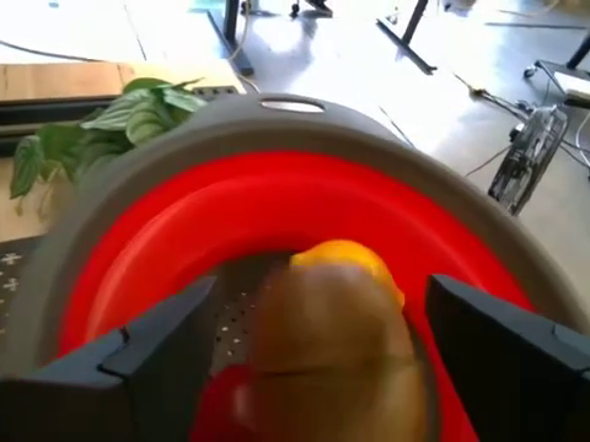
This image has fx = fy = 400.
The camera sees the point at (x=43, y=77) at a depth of 0.51 m.
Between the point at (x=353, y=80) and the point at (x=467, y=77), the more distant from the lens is the point at (x=467, y=77).
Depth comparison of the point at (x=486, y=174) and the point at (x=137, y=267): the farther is the point at (x=486, y=174).
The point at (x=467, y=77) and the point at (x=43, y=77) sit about 2.93 m from each other.
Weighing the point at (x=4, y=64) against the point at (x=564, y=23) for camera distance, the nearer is the point at (x=4, y=64).
